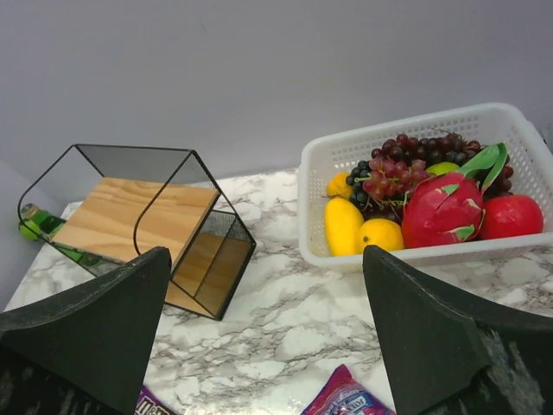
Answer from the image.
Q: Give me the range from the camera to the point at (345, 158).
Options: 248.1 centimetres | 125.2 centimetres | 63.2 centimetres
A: 63.2 centimetres
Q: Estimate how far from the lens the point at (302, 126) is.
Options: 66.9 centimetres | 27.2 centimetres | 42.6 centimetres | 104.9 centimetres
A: 66.9 centimetres
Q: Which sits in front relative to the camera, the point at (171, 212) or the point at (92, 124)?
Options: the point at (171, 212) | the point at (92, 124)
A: the point at (171, 212)
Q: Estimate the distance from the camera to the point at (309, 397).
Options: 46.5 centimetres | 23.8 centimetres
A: 46.5 centimetres
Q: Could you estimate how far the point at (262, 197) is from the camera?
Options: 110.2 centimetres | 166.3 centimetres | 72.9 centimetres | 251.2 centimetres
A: 72.9 centimetres
